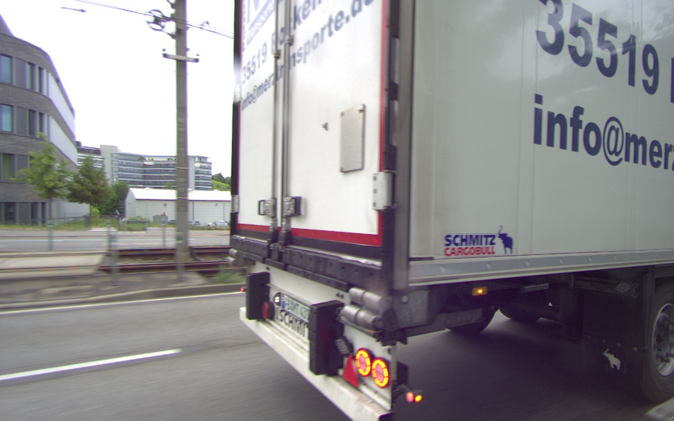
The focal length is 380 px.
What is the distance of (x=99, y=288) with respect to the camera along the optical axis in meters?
6.96

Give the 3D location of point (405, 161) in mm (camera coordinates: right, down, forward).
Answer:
(286, -193, 1566)

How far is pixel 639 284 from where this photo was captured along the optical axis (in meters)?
3.12

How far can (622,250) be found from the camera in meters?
2.54

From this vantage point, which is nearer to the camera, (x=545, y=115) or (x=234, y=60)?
(x=234, y=60)

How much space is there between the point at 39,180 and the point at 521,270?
94.2ft

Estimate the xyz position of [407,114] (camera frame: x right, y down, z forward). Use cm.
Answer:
(29, -39, 158)

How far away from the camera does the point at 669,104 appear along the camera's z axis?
2893 mm

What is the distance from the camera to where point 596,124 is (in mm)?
2390

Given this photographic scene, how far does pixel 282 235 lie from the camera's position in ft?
4.16

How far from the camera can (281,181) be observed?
4.46ft

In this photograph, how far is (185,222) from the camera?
40.1 inches

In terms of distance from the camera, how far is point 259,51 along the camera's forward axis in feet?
4.14

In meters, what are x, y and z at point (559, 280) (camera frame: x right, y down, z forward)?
(1.26, 0.38, 2.10)

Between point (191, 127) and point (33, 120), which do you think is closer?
point (191, 127)

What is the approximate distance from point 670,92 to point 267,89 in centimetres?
334

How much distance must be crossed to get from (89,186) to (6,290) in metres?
32.5

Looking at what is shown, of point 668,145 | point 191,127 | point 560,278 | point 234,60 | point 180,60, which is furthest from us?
point 668,145

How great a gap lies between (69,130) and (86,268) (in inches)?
1960

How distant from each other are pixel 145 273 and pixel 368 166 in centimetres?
807

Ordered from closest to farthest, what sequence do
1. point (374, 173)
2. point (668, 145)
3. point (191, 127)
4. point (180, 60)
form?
point (180, 60), point (191, 127), point (374, 173), point (668, 145)

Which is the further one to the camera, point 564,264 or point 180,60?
point 564,264

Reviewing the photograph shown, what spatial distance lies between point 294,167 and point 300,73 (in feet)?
1.09
